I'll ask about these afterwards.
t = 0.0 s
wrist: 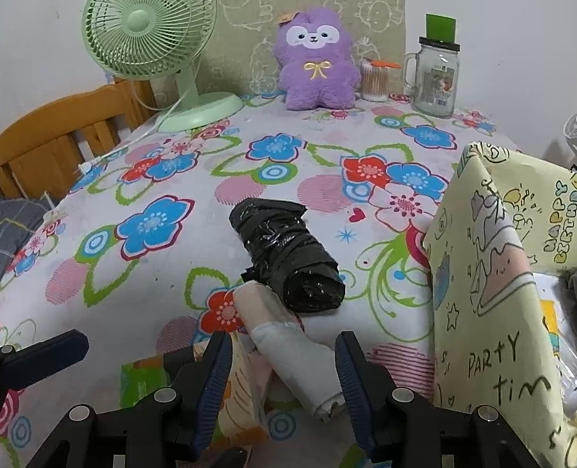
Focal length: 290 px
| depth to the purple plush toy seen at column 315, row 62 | 0.42m. |
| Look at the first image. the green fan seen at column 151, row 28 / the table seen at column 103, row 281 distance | 0.35m. |
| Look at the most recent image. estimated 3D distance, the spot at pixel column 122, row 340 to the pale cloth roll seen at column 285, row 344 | 0.12m. |
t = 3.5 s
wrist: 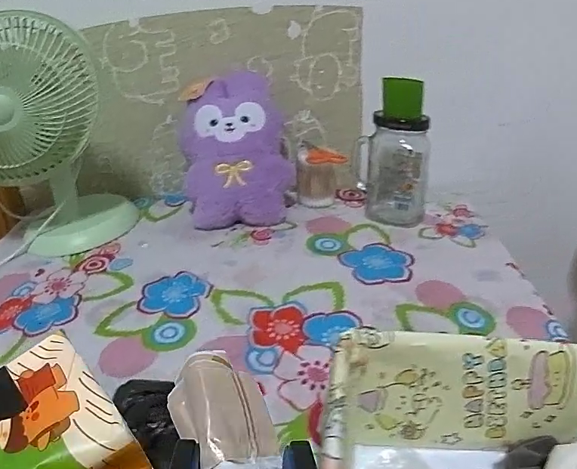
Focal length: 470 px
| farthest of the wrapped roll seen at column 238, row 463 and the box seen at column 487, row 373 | The box. |
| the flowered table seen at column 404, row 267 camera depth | 0.50m. |
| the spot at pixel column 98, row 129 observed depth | 0.67m. |
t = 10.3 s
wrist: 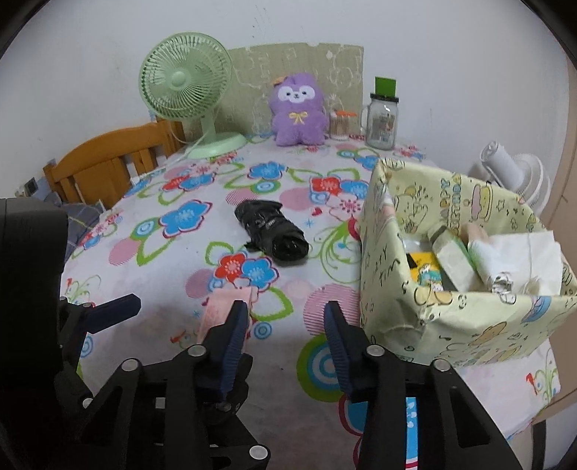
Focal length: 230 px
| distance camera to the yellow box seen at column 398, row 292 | 0.09m. |
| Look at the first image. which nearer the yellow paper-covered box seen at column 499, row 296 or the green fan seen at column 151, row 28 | The yellow paper-covered box. |
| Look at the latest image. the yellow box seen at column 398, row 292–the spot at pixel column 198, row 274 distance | 0.20m. |
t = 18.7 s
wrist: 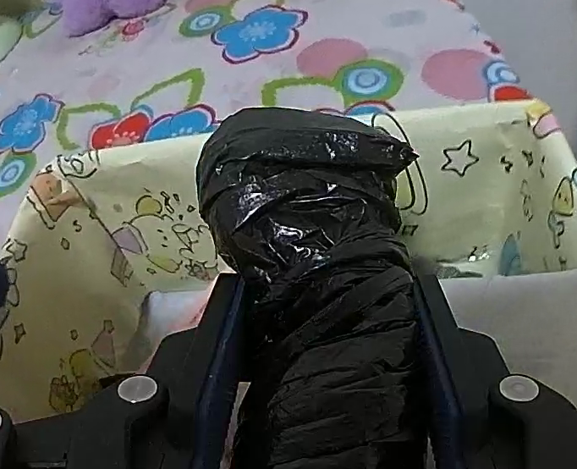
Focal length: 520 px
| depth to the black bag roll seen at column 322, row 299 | 0.11m. |
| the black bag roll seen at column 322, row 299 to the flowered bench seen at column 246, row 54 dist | 0.34m. |
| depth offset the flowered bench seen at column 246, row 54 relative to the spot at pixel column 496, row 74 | 0.08m. |
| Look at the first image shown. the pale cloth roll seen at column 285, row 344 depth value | 0.15m. |
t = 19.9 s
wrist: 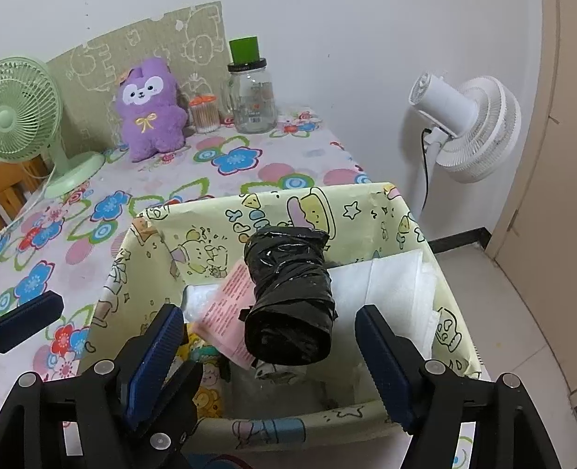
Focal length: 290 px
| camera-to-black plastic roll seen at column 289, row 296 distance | 0.12m. |
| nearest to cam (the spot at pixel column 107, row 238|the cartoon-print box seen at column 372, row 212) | The cartoon-print box seen at column 372, row 212. |
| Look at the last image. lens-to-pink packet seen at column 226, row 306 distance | 0.16m. |
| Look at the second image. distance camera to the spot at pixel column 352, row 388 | 0.23m. |
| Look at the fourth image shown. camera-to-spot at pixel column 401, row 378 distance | 0.09m. |
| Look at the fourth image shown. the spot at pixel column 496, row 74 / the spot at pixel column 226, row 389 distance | 0.31m. |
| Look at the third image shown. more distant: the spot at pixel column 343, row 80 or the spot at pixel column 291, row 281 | The spot at pixel column 343, row 80. |
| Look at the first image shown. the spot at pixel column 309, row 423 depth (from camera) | 0.13m. |
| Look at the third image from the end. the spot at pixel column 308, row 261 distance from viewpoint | 0.23m. |
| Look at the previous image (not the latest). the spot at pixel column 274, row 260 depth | 0.11m. |
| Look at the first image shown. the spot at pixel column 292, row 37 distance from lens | 0.43m. |
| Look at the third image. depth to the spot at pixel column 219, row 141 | 0.54m. |
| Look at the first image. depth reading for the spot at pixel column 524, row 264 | 0.07m. |
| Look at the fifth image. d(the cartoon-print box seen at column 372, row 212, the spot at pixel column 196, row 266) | 0.15m. |
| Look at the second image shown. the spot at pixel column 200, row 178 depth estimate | 0.58m. |
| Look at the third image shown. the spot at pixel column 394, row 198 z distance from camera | 0.21m. |
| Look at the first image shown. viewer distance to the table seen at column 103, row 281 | 0.22m. |
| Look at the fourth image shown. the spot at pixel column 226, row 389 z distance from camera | 0.09m. |
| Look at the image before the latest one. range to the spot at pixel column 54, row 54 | 0.49m. |
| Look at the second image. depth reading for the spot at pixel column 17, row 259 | 0.55m. |
